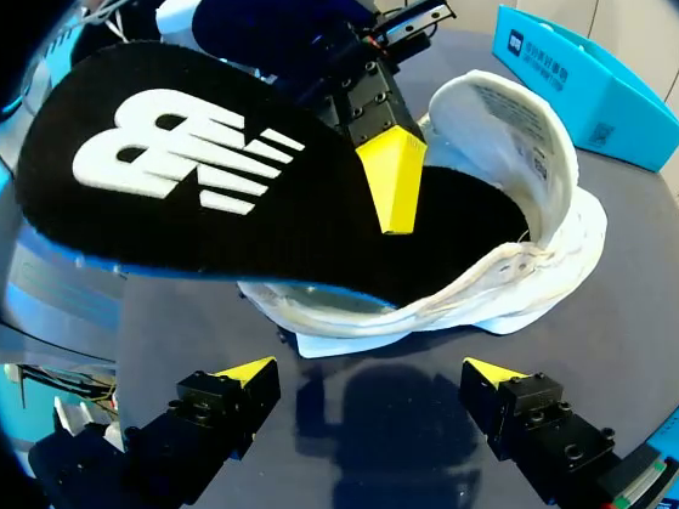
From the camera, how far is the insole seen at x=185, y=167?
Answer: Its depth is about 0.047 meters.
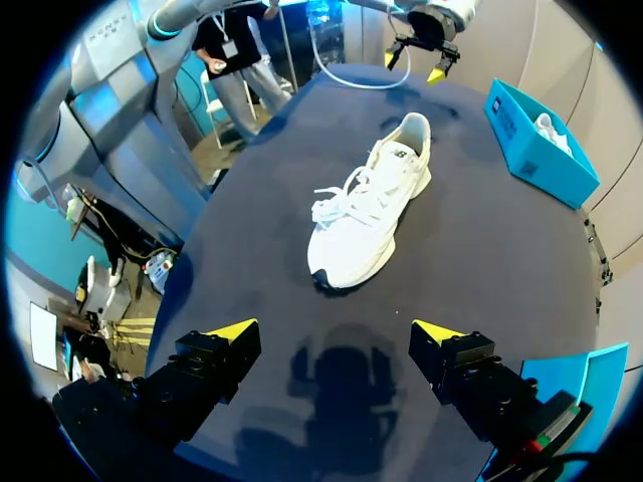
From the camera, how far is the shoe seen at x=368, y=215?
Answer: Its depth is about 0.243 meters.
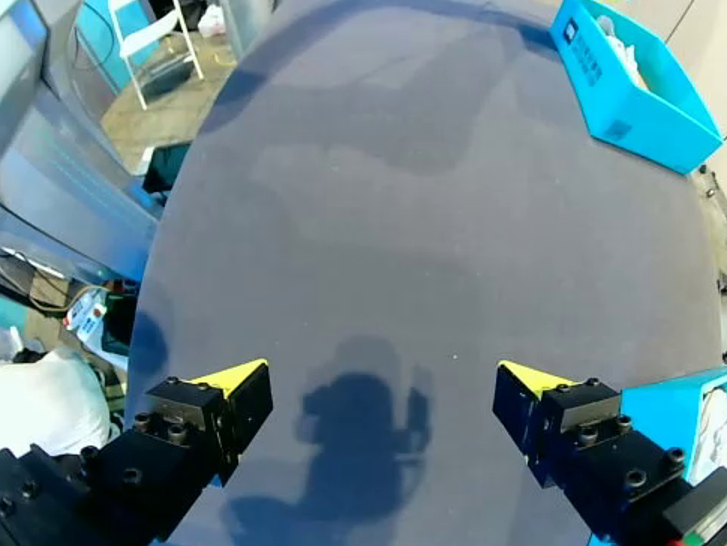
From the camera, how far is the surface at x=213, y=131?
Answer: Its depth is about 0.411 meters.
